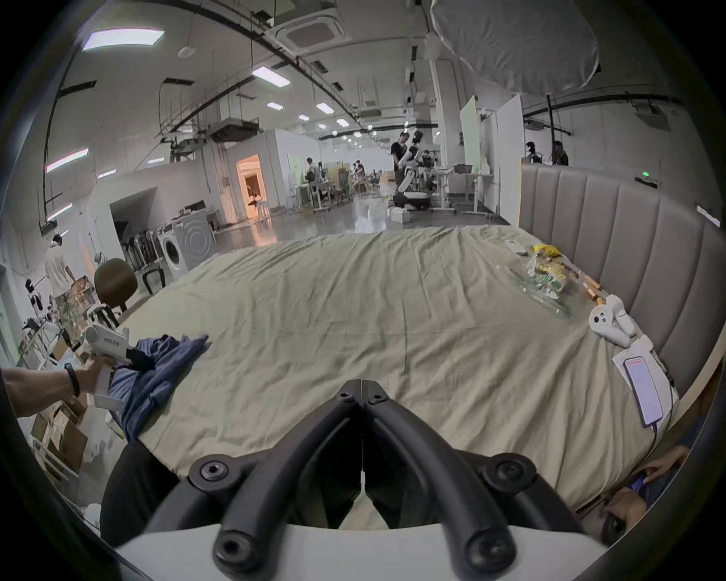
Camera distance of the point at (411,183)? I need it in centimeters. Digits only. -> 346.2
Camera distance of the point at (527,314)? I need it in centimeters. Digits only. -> 38.6
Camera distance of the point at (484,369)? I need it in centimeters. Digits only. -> 30.4
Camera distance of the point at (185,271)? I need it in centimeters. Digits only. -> 202.5
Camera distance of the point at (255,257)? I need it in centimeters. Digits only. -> 96.8
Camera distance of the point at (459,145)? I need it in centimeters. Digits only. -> 386.8
